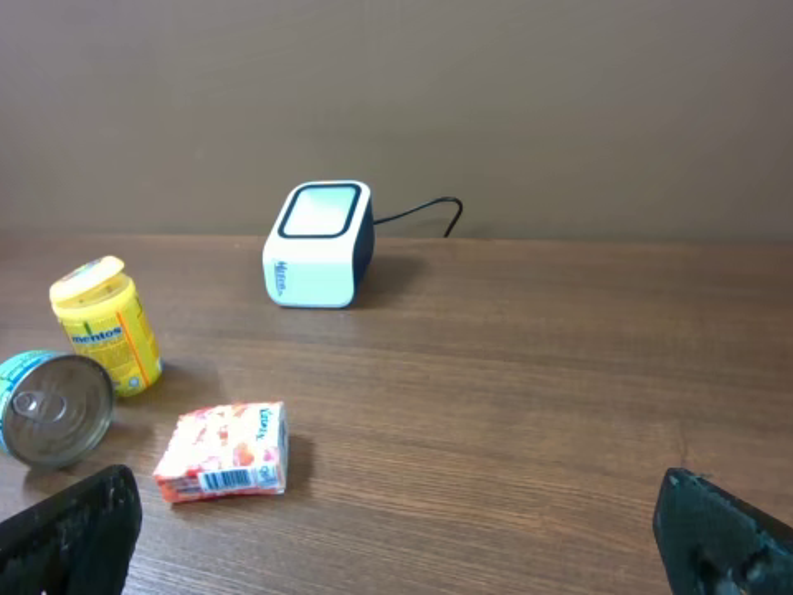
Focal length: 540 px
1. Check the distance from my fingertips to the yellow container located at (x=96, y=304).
About 35.9 cm from the yellow container.
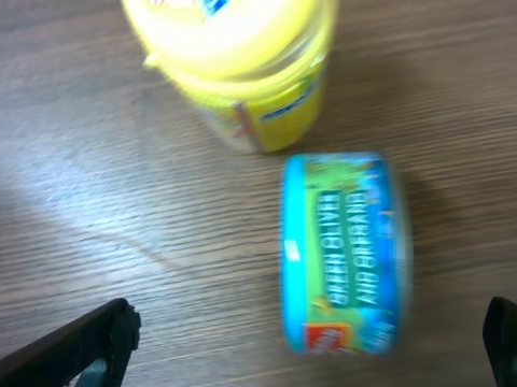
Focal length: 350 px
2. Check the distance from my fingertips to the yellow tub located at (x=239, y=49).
About 7.2 cm from the yellow tub.
